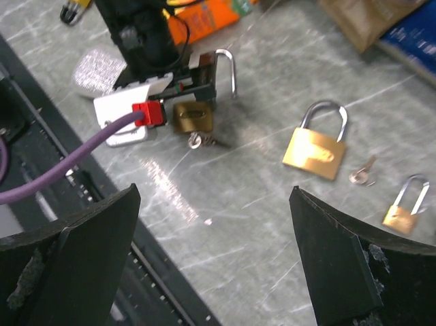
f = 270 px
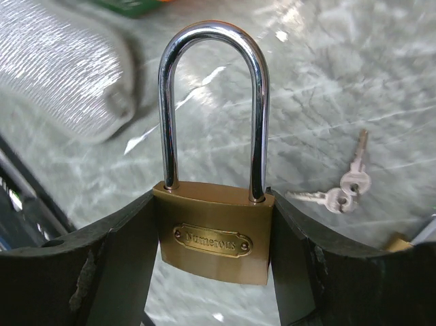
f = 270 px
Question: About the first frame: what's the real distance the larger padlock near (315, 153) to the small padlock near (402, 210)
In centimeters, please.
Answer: 12.0

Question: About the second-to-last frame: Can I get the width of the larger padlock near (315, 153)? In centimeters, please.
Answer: 6.5

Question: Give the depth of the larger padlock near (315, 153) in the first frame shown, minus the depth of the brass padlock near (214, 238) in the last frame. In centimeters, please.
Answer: 21.6

